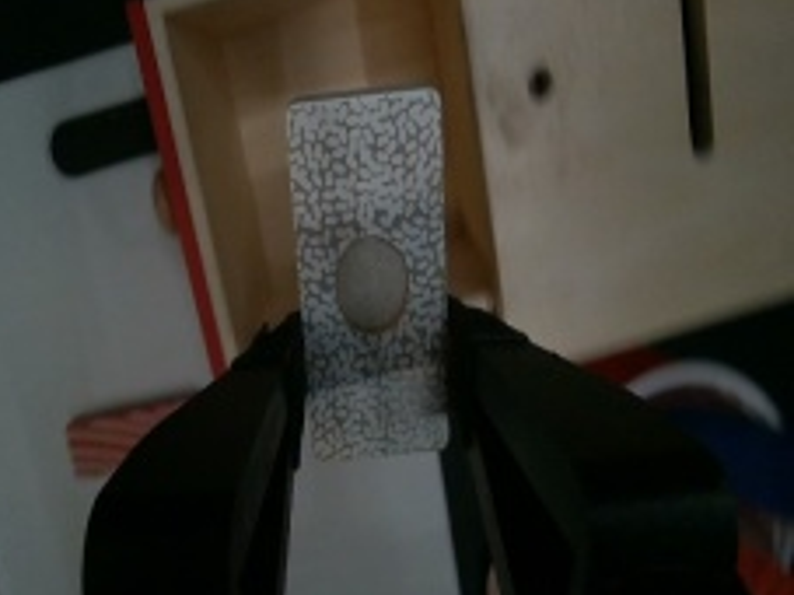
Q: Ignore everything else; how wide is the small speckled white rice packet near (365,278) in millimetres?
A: 34 millimeters
